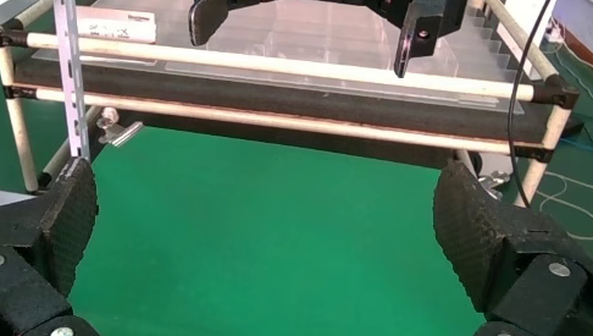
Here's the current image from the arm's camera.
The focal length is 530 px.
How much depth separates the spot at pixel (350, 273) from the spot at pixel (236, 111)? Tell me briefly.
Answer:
37.0 centimetres more distance.
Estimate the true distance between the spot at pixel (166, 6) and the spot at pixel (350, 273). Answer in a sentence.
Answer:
It's about 86.1 centimetres.
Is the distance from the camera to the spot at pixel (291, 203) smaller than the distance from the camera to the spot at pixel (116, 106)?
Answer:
Yes.
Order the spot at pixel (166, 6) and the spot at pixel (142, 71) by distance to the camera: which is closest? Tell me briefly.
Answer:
The spot at pixel (142, 71).
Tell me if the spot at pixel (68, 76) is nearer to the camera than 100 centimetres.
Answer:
Yes.
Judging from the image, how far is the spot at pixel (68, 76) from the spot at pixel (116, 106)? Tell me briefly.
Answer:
About 34.8 centimetres apart.
